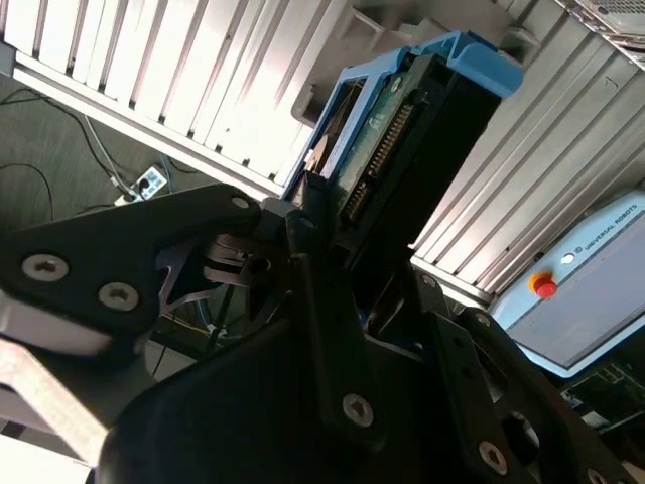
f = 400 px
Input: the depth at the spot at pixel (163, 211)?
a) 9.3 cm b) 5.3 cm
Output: a) 9.3 cm
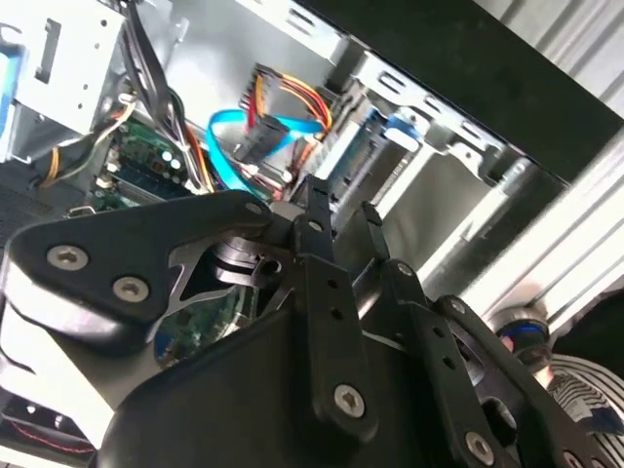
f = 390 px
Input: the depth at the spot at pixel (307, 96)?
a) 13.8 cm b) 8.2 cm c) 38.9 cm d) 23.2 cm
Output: d) 23.2 cm
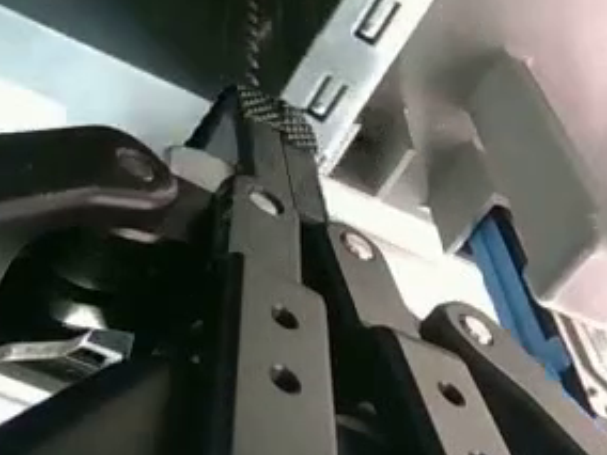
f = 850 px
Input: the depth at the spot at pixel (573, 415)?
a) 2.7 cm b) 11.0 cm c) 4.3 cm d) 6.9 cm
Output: b) 11.0 cm
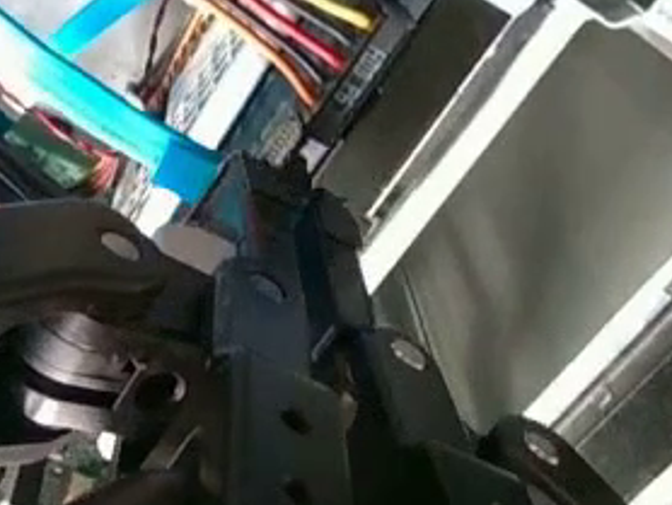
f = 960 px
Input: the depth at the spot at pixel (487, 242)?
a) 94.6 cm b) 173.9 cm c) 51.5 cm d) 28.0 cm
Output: d) 28.0 cm
